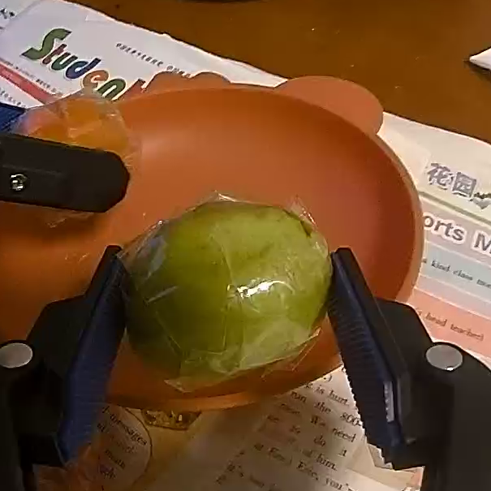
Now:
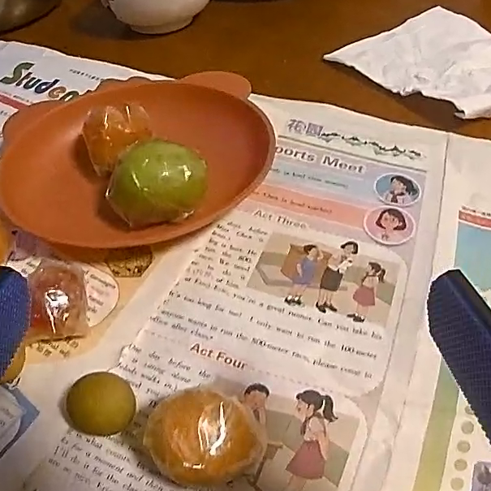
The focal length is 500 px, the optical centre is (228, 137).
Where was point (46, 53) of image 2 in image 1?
[90, 16]
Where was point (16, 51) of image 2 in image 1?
[52, 10]
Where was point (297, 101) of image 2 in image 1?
[438, 130]
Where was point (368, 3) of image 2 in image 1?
out of view
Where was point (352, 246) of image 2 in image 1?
out of view
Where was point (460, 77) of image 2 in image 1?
out of view
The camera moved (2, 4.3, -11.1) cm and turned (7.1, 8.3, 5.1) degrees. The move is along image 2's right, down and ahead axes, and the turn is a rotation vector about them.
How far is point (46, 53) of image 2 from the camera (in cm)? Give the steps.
Same point in image 1: (90, 16)
Lens distortion: too large to triangulate
Estimated depth ≈ 40.7 cm
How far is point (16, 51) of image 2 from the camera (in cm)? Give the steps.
Same point in image 1: (52, 10)
Lens distortion: too large to triangulate
Estimated depth ≈ 41.3 cm
